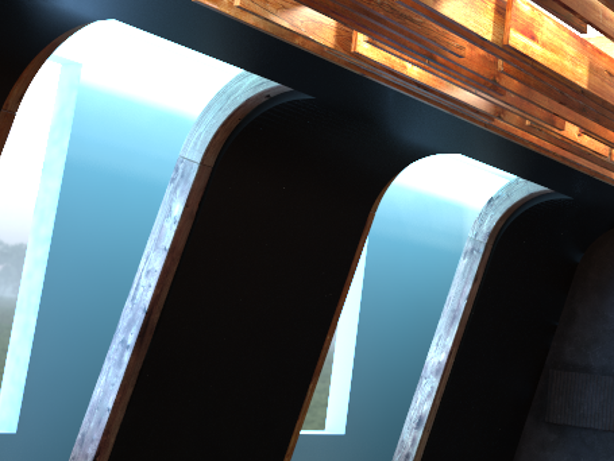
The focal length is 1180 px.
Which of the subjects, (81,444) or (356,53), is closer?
(356,53)

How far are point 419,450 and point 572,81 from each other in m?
5.22

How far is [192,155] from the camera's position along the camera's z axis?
6706mm

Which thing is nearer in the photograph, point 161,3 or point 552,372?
point 161,3

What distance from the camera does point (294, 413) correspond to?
8.01m

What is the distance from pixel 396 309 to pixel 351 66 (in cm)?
560

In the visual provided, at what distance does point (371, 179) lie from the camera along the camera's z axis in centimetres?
775

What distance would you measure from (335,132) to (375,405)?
381 cm

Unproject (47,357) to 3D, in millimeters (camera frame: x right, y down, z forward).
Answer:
(-1541, 743, 7454)

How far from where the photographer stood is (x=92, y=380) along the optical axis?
7.74m

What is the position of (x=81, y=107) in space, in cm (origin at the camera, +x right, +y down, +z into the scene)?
(-140, -78, 752)

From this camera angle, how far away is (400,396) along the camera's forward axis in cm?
1054

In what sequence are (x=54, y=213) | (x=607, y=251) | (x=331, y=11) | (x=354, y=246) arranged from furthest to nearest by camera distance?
(x=607, y=251), (x=354, y=246), (x=54, y=213), (x=331, y=11)

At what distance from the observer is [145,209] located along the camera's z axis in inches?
315

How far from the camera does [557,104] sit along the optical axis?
17.7ft

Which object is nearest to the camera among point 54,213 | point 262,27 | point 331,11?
point 331,11

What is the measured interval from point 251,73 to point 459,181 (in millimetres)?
5003

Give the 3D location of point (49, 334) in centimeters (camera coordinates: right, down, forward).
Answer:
(-154, 61, 745)

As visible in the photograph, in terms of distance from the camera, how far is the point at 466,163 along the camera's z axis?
444 inches

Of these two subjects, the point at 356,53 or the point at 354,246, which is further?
the point at 354,246

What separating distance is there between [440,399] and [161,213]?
3.53m

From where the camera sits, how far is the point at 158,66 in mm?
8019

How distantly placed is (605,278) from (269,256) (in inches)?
164
